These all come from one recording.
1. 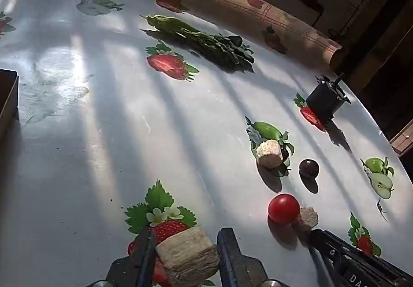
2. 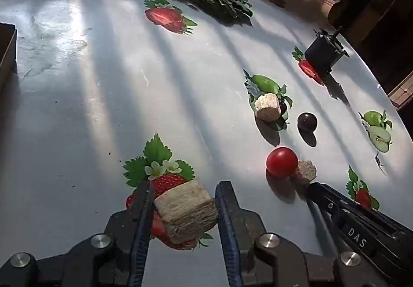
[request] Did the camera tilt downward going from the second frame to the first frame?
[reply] no
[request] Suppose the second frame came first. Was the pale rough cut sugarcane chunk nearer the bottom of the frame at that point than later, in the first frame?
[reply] no
